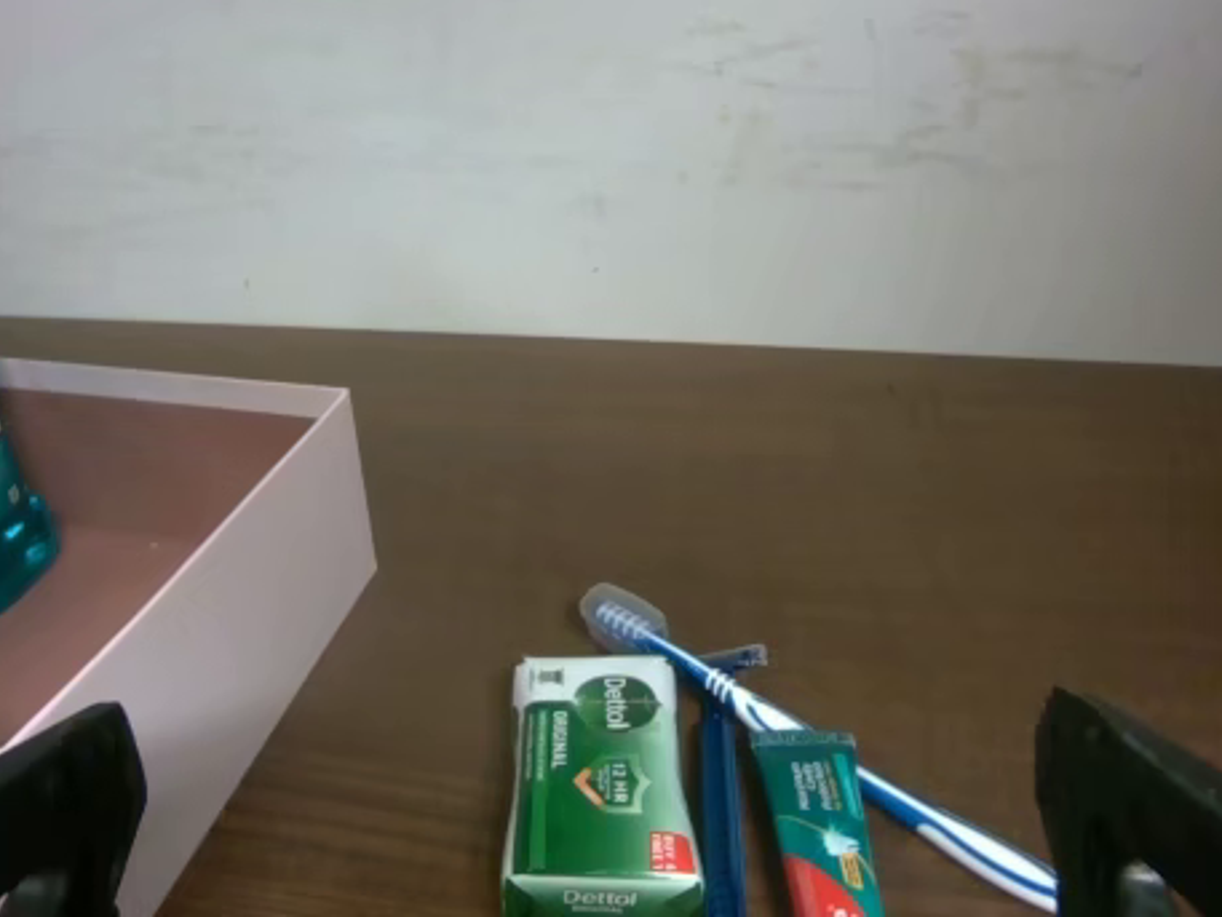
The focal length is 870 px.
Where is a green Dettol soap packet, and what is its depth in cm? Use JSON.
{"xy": [602, 859], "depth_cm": 23.7}
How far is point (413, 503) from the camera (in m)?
0.45
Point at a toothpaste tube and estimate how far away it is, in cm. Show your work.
Pixel: (806, 757)
Opposite edges: (777, 831), (864, 816)
Apparent span = √((864 - 777)² + (831 - 816)²) = 88 px
Real span ≈ 2.6 cm
Depth = focal length · real span / apparent span = 870 · 2.6 / 88 = 25.7 cm
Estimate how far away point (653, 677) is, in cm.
29.7
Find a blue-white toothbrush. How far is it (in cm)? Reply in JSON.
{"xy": [627, 624], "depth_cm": 33.1}
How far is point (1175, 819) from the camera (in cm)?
6.8
